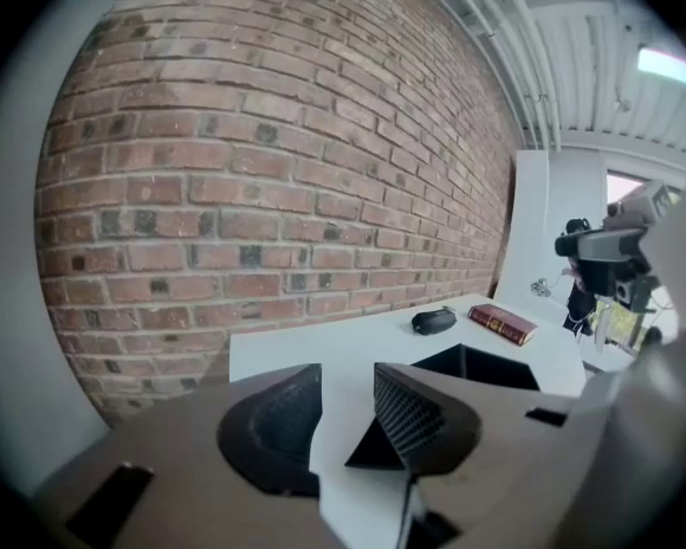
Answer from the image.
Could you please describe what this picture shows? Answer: A gripper's two dark, textured fingers extend over a white tabletop holding several items, next to a brick wall, with robotic equipment and a window at the right.
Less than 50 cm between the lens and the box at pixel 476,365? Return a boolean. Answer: true
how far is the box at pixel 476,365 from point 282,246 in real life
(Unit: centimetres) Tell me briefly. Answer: About 41.2 cm.
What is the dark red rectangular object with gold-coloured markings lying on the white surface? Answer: A hardcover book
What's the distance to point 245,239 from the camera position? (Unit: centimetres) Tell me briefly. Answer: About 31.2 cm from the camera.
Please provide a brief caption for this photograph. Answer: Robot gripper facing a white table beside a brick wall
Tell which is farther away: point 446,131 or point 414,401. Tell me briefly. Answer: Point 446,131, by depth.
